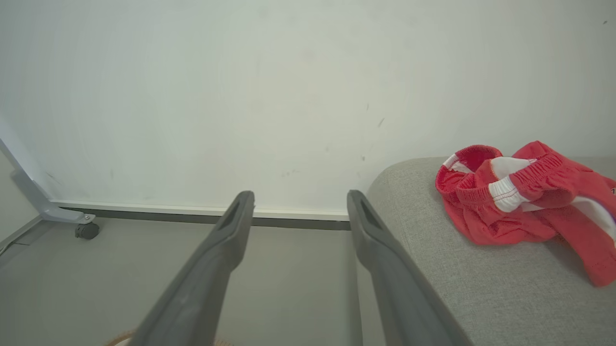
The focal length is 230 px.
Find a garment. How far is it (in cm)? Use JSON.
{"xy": [525, 197], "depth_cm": 19.6}
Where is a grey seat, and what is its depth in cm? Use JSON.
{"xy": [518, 293], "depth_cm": 19.5}
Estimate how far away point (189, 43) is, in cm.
47.1
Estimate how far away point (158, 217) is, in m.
0.782
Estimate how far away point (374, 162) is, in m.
0.572
